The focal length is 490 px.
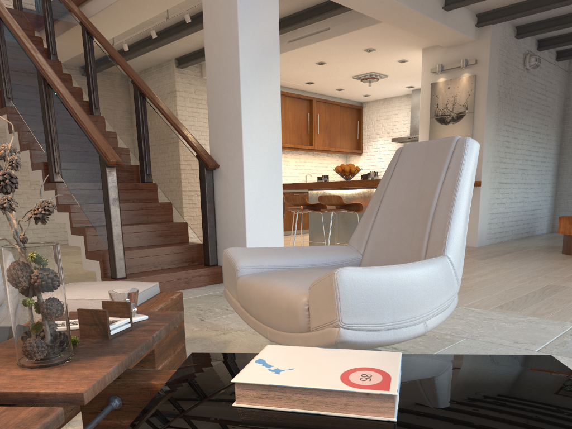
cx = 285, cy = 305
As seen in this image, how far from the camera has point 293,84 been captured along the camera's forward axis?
30.0ft

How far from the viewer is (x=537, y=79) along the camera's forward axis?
770 centimetres

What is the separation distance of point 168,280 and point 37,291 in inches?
118

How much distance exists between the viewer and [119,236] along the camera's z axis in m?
3.74

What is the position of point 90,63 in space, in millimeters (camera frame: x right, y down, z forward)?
(-2145, -2650, 5336)

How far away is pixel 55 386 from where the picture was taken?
100 centimetres

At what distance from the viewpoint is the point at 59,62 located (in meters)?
5.97

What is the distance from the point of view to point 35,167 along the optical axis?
14.8ft

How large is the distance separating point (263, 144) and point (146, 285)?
245 centimetres

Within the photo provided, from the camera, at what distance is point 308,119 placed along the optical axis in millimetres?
9924

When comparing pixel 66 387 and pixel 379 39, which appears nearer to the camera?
pixel 66 387

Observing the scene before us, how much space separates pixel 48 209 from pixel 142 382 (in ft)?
1.60

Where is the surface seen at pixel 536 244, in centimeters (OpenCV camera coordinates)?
(366, -88, 711)

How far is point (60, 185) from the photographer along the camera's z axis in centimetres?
427

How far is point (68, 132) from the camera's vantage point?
400cm

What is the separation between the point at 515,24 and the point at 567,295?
5.11m

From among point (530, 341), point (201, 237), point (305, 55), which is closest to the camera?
point (530, 341)

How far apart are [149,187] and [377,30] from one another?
3699mm

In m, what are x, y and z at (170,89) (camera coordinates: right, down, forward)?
(-1.97, -3.68, 8.29)

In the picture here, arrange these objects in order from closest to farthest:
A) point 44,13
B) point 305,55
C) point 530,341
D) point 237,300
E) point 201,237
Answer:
point 237,300 < point 530,341 < point 201,237 < point 44,13 < point 305,55

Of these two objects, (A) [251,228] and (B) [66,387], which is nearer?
(B) [66,387]

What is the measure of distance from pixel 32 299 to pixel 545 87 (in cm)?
917

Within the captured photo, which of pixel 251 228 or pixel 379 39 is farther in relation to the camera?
pixel 379 39
